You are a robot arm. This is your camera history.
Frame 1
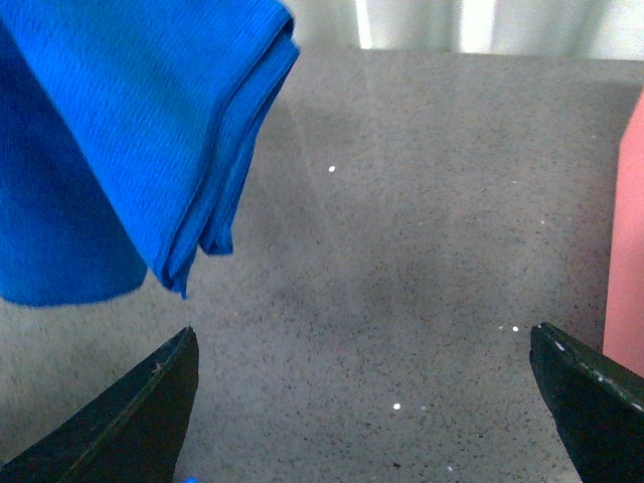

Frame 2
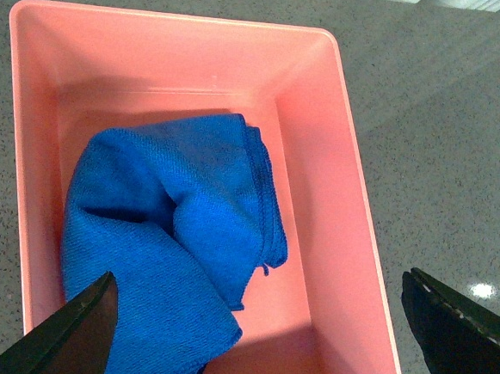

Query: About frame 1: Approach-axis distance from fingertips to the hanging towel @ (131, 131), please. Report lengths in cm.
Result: ~8.2 cm
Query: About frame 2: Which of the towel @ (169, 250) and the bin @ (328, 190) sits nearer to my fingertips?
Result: the towel
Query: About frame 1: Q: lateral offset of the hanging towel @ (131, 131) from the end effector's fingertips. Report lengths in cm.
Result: 8.3 cm left
